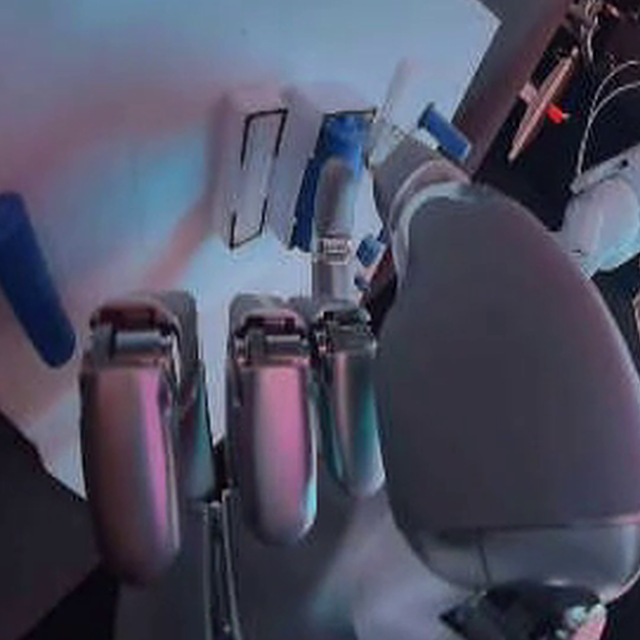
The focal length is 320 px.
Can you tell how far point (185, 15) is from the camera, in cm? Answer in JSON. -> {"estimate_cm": 6.9}
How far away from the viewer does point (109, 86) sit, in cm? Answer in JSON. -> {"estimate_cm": 6.7}
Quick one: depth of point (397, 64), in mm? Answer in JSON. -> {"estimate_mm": 154}
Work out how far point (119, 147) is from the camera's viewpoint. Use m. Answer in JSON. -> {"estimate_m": 0.081}
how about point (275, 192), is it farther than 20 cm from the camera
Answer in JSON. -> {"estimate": false}
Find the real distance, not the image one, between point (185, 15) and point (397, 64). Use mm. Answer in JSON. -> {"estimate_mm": 129}
